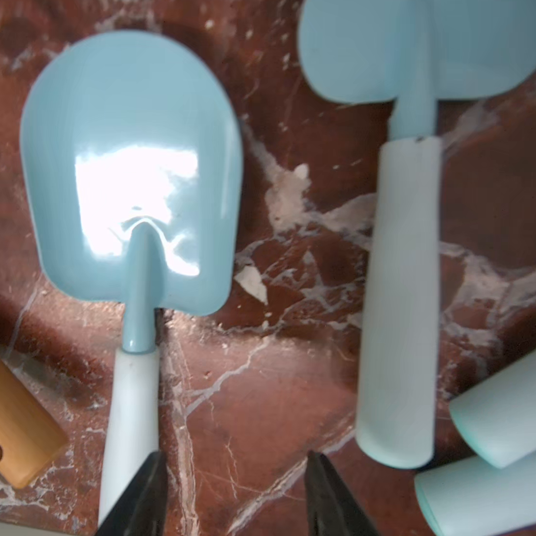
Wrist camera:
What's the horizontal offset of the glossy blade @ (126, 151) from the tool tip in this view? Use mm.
Probably 38 mm to the left.
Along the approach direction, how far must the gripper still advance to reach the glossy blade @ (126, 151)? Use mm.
Around 54 mm to go.
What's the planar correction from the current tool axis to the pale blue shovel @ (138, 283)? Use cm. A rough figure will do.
Go 4 cm to the left and 3 cm up.
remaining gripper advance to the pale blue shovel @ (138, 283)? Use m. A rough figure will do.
0.05 m.
